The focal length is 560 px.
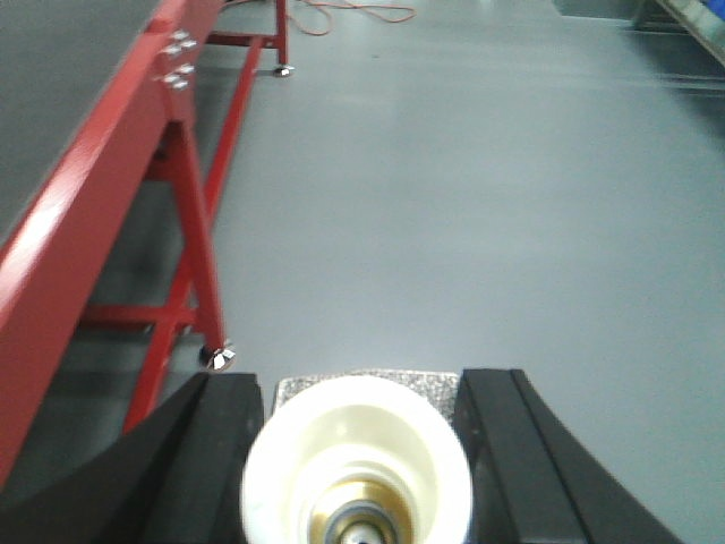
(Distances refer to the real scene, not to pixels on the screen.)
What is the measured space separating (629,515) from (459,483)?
0.095ft

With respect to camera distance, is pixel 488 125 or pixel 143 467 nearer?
pixel 143 467

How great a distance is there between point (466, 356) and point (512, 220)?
55.5cm

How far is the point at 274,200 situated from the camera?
5.737 ft

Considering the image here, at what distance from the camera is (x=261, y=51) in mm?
2445

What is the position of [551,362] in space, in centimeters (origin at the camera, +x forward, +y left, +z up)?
(139.4, -50.2, -28.6)

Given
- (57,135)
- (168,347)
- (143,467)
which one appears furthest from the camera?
(168,347)

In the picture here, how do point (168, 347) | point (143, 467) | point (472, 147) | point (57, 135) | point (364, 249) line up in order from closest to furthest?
point (143, 467) → point (57, 135) → point (168, 347) → point (364, 249) → point (472, 147)

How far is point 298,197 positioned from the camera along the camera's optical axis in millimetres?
1765

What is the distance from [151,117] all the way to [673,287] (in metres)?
1.479

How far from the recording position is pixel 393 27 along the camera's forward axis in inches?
104.10

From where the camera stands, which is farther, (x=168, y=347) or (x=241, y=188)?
(x=241, y=188)

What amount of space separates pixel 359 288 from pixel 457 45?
152.9 cm

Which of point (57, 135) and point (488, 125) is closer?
point (57, 135)

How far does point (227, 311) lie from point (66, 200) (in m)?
0.934

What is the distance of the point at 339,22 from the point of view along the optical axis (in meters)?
2.645

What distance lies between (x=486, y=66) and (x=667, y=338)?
1430mm

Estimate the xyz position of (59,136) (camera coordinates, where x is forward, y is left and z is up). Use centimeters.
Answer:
(60.4, 31.1, 11.9)

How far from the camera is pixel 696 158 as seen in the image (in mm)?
2051

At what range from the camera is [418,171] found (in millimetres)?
1893

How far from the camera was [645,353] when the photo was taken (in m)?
1.433

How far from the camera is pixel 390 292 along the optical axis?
151.7 cm

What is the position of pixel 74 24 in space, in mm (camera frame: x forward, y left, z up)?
(773, 377, 306)
